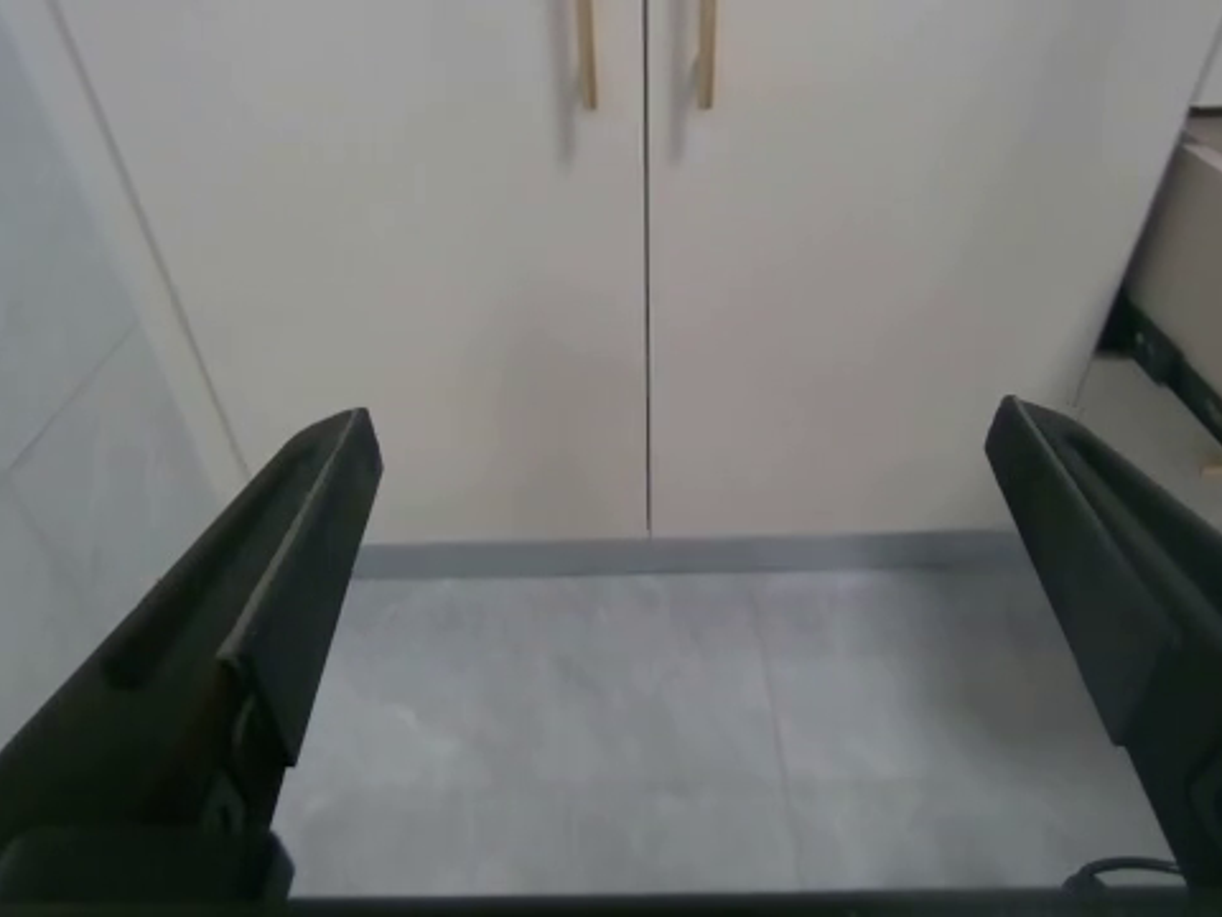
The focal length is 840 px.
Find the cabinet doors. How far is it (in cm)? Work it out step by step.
Location: (833, 230)
Edge pixels: (647, 267), (1123, 267)
Span in pixels = 1123 − 647 = 476 px
True span ≈ 40.2 cm
Depth = focal length × true span ÷ span in pixels = 840 × 40.2 ÷ 476 = 70.9 cm
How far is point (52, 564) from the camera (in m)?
0.61
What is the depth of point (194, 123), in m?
0.61
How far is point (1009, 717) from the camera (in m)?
0.86
